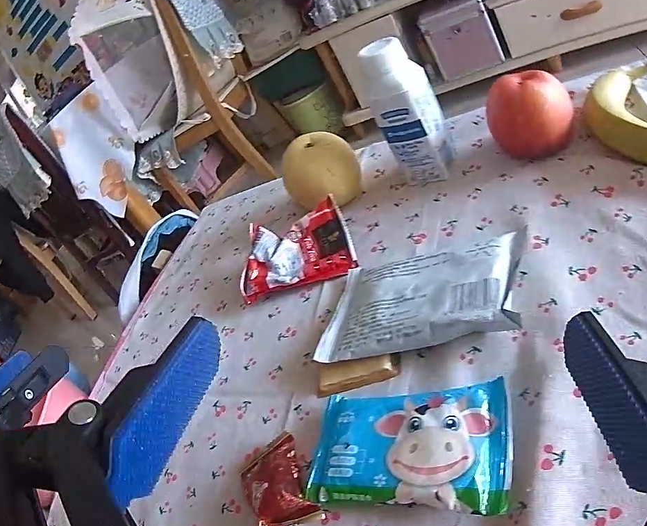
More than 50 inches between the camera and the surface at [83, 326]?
Yes
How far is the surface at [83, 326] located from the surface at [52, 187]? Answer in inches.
Approximately 36.7 inches
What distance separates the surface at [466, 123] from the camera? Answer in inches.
Approximately 16.4 inches
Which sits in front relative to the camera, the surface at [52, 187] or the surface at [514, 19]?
The surface at [514, 19]
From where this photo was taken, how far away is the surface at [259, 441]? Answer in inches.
Approximately 11.4 inches
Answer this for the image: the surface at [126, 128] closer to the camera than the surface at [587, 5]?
No
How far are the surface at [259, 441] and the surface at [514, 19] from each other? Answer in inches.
Approximately 51.5 inches
